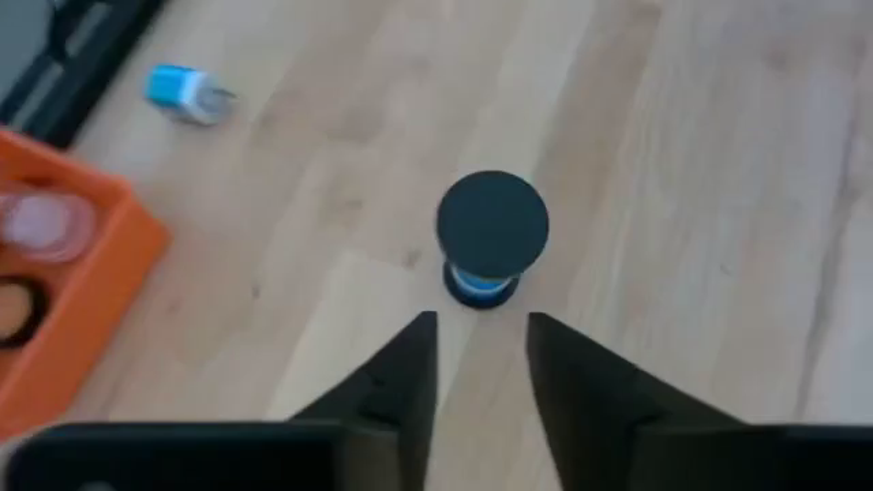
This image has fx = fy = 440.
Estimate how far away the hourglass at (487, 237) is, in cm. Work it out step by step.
Actual size: about 4.2 cm
Endpoints: (439, 205), (529, 266)
Size in pixels = sqrt((529 - 439)^2 + (266 - 205)^2) = 109 px
Distance = focal length * actual size / size in pixels = 440 * 4.2 / 109 = 17.0 cm
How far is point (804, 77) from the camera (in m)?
0.295
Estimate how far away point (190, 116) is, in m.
0.291
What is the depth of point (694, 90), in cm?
29.5
